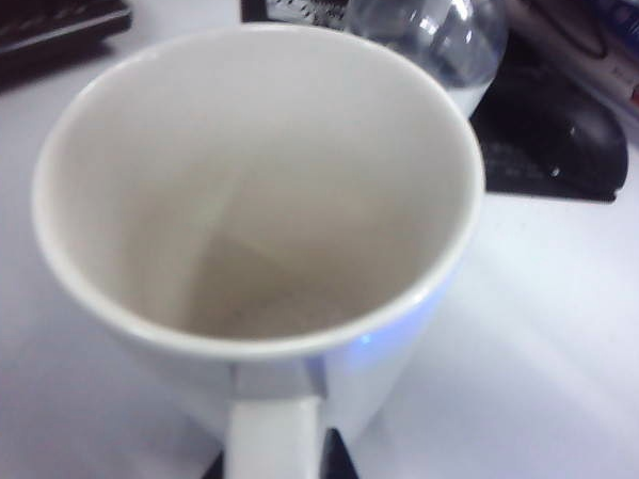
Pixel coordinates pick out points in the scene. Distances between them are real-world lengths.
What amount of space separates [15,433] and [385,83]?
0.525ft

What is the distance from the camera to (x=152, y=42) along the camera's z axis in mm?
302

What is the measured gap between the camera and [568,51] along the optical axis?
395 millimetres

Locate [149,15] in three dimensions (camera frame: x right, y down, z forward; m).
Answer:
(-0.109, -0.144, 0.317)

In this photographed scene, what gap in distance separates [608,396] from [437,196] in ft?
0.60

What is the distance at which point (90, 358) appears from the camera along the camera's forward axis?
0.18 meters

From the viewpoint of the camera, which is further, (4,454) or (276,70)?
(4,454)

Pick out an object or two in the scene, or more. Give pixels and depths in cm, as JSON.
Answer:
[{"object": "empty mug", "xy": [252, 187], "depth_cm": 14.3}, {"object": "black mouse", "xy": [582, 144], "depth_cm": 31.4}]

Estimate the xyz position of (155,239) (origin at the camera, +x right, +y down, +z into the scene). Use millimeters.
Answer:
(-43, 0, 128)

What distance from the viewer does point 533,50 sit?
0.40m

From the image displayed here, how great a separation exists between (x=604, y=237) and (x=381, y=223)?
0.23m

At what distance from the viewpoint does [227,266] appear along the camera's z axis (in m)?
0.17

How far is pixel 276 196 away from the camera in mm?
148

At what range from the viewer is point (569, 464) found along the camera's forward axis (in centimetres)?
20.3

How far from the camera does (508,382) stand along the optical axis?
220mm

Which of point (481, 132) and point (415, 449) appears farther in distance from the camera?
point (481, 132)

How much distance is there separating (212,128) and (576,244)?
0.25 m

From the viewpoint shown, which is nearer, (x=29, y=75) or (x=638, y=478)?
(x=638, y=478)
